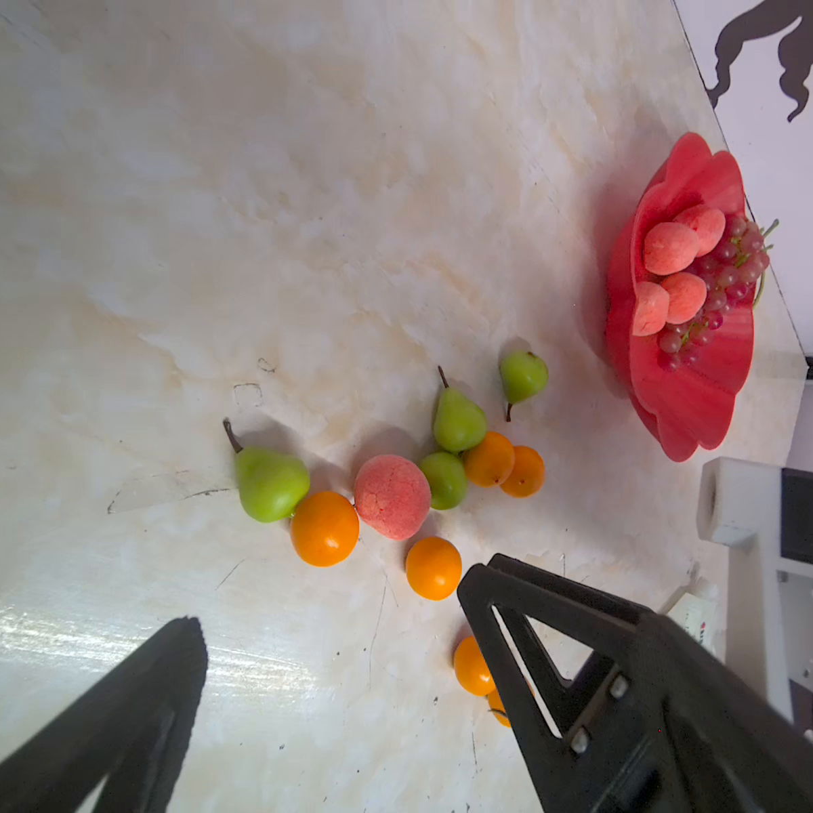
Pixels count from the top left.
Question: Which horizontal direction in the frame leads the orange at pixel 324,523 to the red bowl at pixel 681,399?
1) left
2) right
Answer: 2

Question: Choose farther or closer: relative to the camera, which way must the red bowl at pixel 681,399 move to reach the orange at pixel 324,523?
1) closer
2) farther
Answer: 1

